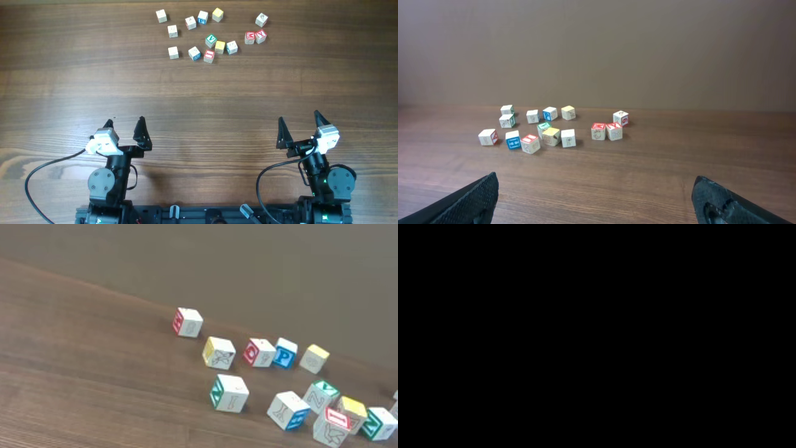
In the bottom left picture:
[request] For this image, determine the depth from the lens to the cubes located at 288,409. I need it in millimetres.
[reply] 432 millimetres.
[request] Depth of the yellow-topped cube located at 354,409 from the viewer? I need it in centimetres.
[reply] 47.3 centimetres.
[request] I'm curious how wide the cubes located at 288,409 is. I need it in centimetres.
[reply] 4.4 centimetres.
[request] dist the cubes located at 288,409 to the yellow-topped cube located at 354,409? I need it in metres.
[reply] 0.100 metres.
